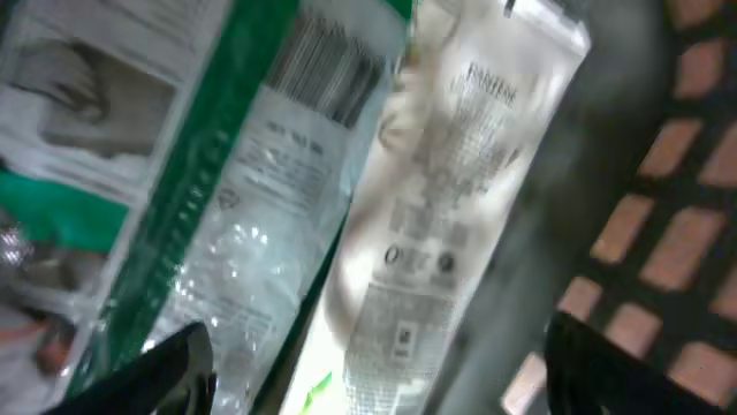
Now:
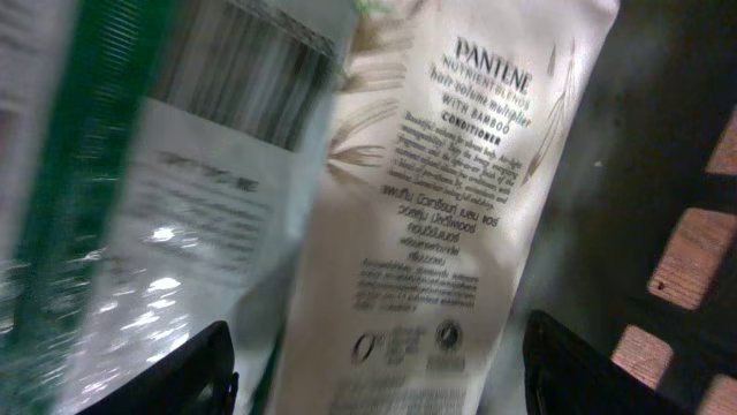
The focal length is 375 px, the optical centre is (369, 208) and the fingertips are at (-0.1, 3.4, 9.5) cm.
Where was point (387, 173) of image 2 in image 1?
[417, 147]
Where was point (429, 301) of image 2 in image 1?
[435, 237]
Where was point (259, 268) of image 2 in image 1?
[318, 209]
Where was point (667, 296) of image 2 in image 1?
[600, 259]
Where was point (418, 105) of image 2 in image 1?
[441, 105]
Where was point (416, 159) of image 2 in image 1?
[436, 140]
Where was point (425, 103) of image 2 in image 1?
[446, 104]
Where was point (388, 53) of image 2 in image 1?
[424, 70]
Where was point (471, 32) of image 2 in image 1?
[480, 60]
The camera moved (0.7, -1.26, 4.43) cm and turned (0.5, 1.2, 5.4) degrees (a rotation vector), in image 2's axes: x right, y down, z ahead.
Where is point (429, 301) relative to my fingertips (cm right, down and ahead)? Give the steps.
In image 1: (435, 237)
Lens distortion: small
Corrected for the turn = (435, 237) rotated by (-0.5, -1.2, -5.4) degrees = (430, 234)
Disparity in y = 234 - 301 = -67 px
Pixels from centre = 234 - 208 = 26 px
Depth = (focal length * move down - pixels from centre * move ahead) / disparity = (375 * (-1.26) - 26 * 4.43) / (-67) = (-472.5 - 115.18) / (-67) = -587.68 / (-67) = 8.8 cm
Right of the camera = (x - centre x) * depth / focal length = (429 - 369) * 8.8 / 375 = 1.4 cm
Down from the camera = (y - centre y) * depth / focal length = (301 - 208) * 8.8 / 375 = 2.2 cm
From the fingertips = (right, down, depth) - fingertips = (1.4, 2.2, 8.8) - (-0.1, 3.4, 9.5) = (1.5, -1.2, -0.7) cm
Between the fingers? maybe
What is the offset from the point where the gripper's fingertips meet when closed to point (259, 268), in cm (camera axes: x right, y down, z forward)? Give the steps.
In image 1: (318, 209)
Lens distortion: small
Corrected for the turn = (318, 209) rotated by (-0.5, -1.2, -5.4) degrees = (310, 217)
Disparity in x = 310 - 259 = 51 px
Pixels from centre = 310 - 369 = -59 px
Depth = (focal length * move right - pixels from centre * move ahead) / disparity = (375 * 0.7 - (-59) * 4.43) / 51 = (262.5 - (-261.37)) / 51 = 523.87 / 51 = 10.3 cm
Right of the camera = (x - centre x) * depth / focal length = (259 - 369) * 10.3 / 375 = -3.0 cm
Down from the camera = (y - centre y) * depth / focal length = (268 - 208) * 10.3 / 375 = 1.6 cm
From the fingertips = (right, down, depth) - fingertips = (-3.0, 1.6, 10.3) - (-0.1, 3.4, 9.5) = (-2.9, -1.8, 0.8) cm
Between the fingers? maybe
